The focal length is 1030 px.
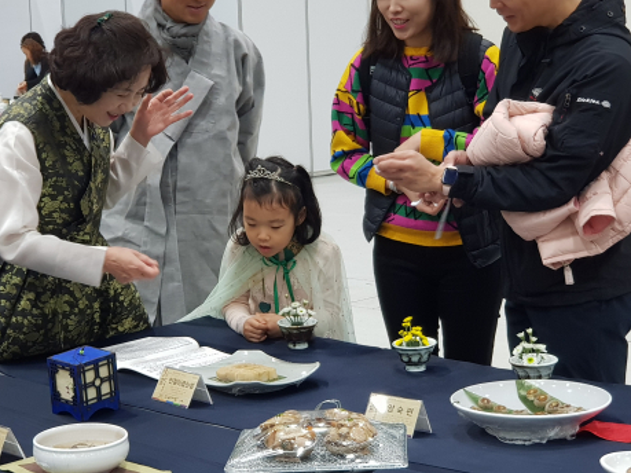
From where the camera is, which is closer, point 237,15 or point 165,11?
point 165,11

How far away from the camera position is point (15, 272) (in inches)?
83.1

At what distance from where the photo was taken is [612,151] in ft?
6.20

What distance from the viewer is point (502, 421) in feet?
5.33

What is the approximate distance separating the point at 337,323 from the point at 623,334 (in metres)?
0.73

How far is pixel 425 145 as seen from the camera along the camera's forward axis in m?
2.35

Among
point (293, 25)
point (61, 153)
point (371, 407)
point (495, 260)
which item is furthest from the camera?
point (293, 25)

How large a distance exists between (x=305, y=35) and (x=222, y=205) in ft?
21.1

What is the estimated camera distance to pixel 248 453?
1.27 m

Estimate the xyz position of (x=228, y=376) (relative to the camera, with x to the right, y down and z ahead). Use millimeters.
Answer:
(-164, 264, 1938)

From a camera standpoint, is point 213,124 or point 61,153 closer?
point 61,153

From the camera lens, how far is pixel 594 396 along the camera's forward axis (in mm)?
1711

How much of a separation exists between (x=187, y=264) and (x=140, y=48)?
0.95 meters

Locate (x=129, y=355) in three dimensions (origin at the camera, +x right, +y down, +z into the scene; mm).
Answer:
(-395, 253, 2182)

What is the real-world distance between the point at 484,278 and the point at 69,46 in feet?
3.70

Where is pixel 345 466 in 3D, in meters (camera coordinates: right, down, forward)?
(0.04, 0.27, 1.20)

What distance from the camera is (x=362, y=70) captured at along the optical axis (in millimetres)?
2540

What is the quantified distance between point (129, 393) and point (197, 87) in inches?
41.2

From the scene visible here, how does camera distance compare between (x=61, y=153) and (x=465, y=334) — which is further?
(x=465, y=334)

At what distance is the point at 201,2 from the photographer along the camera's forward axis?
2703mm

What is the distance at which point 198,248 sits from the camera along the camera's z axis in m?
2.85

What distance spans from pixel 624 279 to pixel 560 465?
542 millimetres

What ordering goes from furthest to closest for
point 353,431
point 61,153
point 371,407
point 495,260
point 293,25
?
point 293,25 → point 495,260 → point 61,153 → point 371,407 → point 353,431
